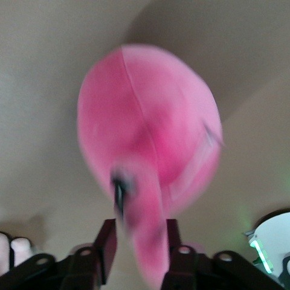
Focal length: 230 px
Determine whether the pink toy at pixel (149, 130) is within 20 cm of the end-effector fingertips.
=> yes
